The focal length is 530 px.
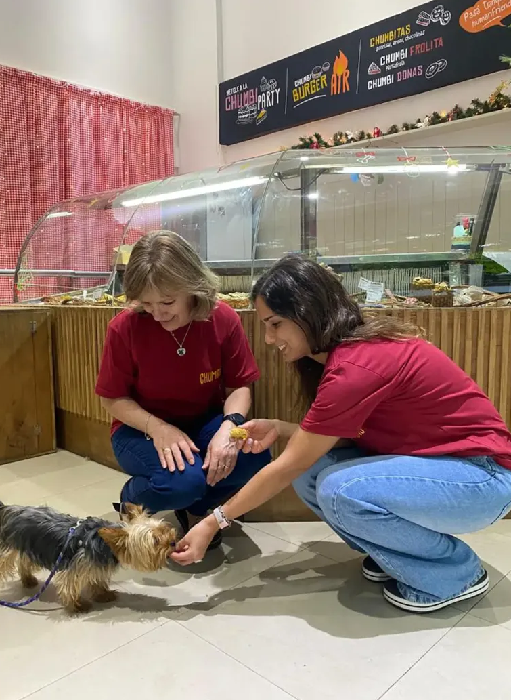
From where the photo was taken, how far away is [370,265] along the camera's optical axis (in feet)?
7.97

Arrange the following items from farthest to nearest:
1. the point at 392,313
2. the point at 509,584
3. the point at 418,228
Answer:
the point at 418,228
the point at 392,313
the point at 509,584

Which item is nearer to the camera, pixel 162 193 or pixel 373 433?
pixel 373 433

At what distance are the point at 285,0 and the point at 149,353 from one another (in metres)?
5.00

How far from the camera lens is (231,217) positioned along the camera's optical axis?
2741 mm

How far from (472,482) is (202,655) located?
31.6 inches

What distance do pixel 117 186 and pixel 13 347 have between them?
131 inches

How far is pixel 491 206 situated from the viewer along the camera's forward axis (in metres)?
2.39

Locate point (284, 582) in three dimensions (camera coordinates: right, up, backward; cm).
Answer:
(9, -71, -165)

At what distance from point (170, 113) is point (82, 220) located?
318cm

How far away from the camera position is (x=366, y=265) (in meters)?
2.43

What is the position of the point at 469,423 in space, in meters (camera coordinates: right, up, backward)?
(0.56, -0.19, -1.42)

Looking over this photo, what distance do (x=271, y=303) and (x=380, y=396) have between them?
37 centimetres

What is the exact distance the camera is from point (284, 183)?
2.54 metres

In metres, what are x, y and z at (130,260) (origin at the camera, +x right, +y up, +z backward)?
(-0.39, 0.28, -1.68)

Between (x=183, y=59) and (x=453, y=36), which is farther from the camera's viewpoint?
(x=183, y=59)

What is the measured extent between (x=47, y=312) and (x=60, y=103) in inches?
124

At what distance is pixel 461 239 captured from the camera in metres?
2.39

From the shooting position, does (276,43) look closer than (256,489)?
No

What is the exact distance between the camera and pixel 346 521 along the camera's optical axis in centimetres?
141

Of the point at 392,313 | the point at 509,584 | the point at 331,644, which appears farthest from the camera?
the point at 392,313

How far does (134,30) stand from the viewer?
19.8 ft

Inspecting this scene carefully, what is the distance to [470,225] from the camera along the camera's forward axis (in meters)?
2.38
